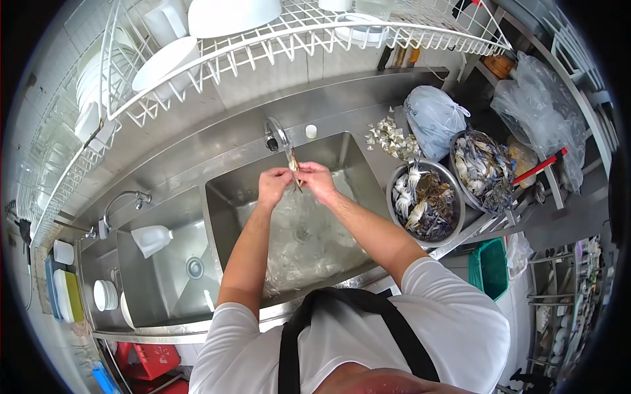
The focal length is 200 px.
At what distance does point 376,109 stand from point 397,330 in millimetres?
836

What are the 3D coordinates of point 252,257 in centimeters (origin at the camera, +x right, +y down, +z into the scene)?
(-13.4, 12.6, 40.2)

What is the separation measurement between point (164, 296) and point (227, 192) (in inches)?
27.83

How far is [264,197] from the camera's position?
48.8cm

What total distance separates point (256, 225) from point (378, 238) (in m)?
0.270

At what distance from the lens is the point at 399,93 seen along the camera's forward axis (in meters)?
0.807

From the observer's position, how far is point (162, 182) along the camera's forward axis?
0.698m

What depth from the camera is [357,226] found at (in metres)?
0.444

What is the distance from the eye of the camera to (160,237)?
74.9cm

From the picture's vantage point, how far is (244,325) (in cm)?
25.9

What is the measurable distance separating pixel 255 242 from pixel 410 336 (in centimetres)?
35.7

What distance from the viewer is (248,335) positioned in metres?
0.241

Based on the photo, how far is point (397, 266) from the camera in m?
0.348

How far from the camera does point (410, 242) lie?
0.376m

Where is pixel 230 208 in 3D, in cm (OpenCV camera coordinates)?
(-40.4, 5.2, 90.2)

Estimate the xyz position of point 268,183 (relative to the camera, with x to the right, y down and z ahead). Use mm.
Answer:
(-117, -36, 496)
